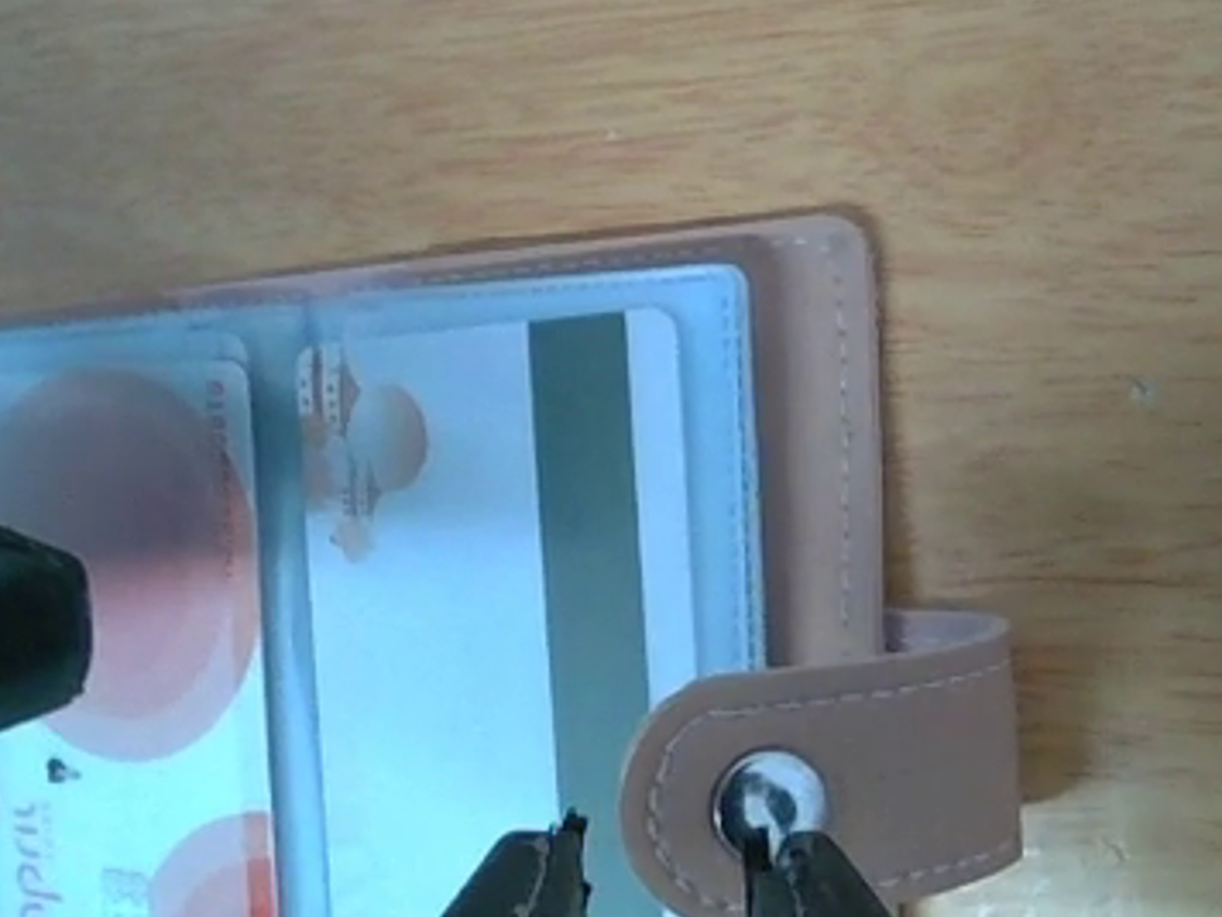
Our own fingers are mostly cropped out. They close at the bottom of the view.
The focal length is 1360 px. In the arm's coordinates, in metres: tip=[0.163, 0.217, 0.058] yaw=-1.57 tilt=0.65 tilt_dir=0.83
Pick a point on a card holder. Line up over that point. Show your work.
Card holder: pixel (746, 331)
Spot straight below the gripper: (716, 870)
Error right in the image ≈ -0.013 m (measured parallel to the ground, though from here the point appears right of the landing spot)
Error up in the image ≈ 0.042 m
Image right, in the arm's axes = (cos(yaw), sin(yaw)) = (cos(-1.57), sin(-1.57)) = (0.001, -1.000)
Image up, in the arm's axes = (-sin(yaw), cos(yaw)) = (1.000, 0.001)
Move = error right × image right + error up × image up = -0.013 × (0.001, -1.000) + 0.042 × (1.000, 0.001) = (0.042, 0.013) m
New position = tip + move = (0.163, 0.217) + (0.042, 0.013) = (0.205, 0.230) m
Length of the move = √(0.042² + 0.013²) = 0.044 m
Lined up already (within 0.02 m)? 0.044 ≥ 0.02, so no
